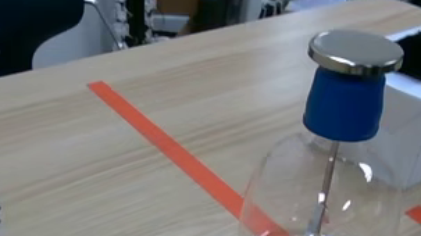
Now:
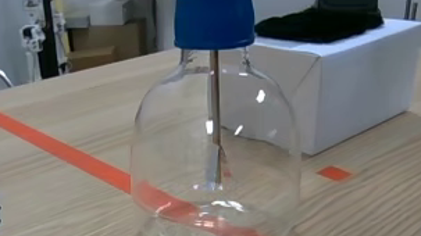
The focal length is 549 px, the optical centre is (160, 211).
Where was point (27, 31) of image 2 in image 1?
out of view
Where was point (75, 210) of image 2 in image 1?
[182, 223]
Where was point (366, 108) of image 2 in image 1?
out of view
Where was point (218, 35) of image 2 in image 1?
[347, 128]
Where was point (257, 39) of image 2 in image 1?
hidden
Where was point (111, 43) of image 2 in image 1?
out of view
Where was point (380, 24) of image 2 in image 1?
out of view
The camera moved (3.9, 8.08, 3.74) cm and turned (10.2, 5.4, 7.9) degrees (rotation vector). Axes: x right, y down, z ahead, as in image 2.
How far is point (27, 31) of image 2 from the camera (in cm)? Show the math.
Same point in image 1: out of view, so can't triangulate
Depth ≈ 183.7 cm
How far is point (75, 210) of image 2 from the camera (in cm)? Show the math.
Same point in image 1: (182, 223)
Lens distortion: small
With the camera's turn undone = (182, 223) rotated by (-10.2, -5.4, -7.9) degrees = (138, 322)
Parallax in y = 322 - 210 = 112 px
Pixels from centre = 322 - 211 = 111 px
Depth = (focal length * move down - pixels from centre * move ahead) / parallax = (549 * 8.08 - 111 * 3.74) / 112 = (4435.92 - 415.14) / 112 = 4020.78 / 112 = 35.9 cm
